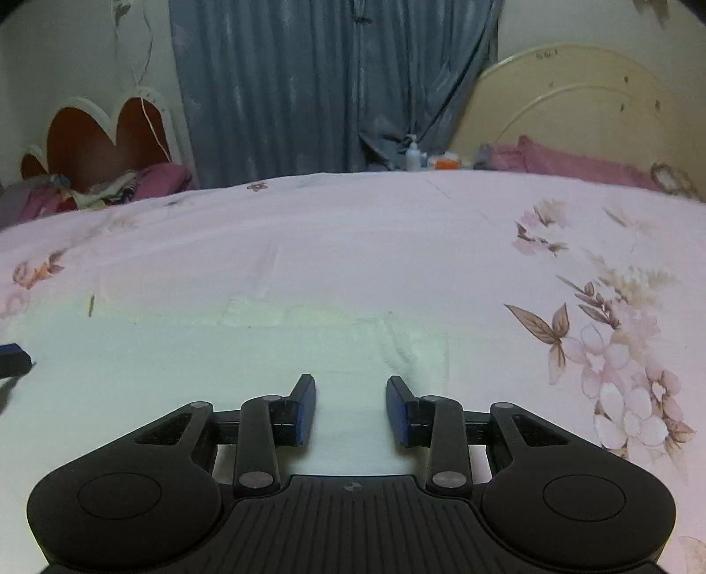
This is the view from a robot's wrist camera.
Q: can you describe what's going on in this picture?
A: a black gripper with two open fingers is held over a wide pale surface covered in floral fabric, with nothing between its fingers. behind it is a room with a blue-grey curtain, a rounded cream headboard on the right and a reddish-brown one with a pale scalloped edge on the left. some pink bedding and a pump bottle can be seen in the background too.
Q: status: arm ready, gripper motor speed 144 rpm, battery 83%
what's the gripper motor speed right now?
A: the gripper motor speed is 144 rpm.
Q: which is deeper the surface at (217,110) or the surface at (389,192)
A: the surface at (217,110)
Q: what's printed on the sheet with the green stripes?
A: the sheet doesn't have green stripes, it's a pale one with a pattern of flowers and leaves.
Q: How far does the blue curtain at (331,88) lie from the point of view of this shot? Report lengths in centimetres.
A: 110.5 centimeters
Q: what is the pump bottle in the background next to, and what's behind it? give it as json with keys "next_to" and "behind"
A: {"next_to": "a small orange and white item", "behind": "a blue-grey curtain"}
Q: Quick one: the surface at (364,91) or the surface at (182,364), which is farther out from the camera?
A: the surface at (364,91)
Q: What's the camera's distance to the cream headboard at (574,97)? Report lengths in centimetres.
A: 99.7 centimeters
